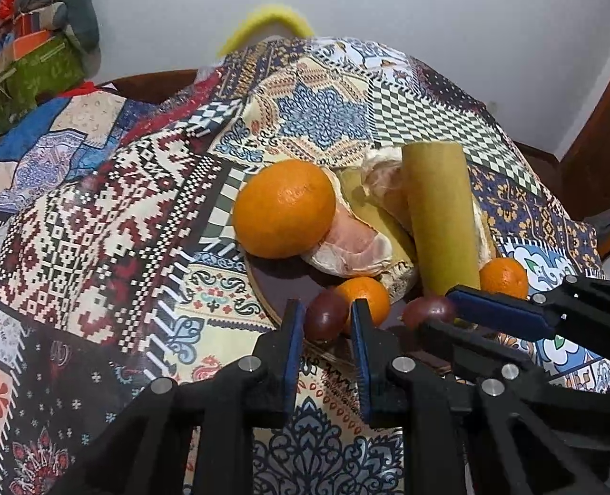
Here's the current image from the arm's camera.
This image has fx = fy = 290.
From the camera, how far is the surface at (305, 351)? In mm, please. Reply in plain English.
Relative to the camera, the surface at (305, 351) sits at a depth of 157 millimeters.
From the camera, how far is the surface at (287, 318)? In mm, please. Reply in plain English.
Relative to the camera, the surface at (287, 318) sits at a depth of 107 millimeters.
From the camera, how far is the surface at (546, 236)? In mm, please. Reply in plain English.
Relative to the camera, the surface at (546, 236) sits at a depth of 248 millimeters.
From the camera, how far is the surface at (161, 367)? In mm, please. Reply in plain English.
Relative to the camera, the surface at (161, 367) sits at a depth of 133 millimeters.
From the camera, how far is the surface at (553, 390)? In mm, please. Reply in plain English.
Relative to the camera, the surface at (553, 390) sits at a depth of 63 millimeters.
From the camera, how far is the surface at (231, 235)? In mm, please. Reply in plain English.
Relative to the camera, the surface at (231, 235) sits at a depth of 194 millimeters.
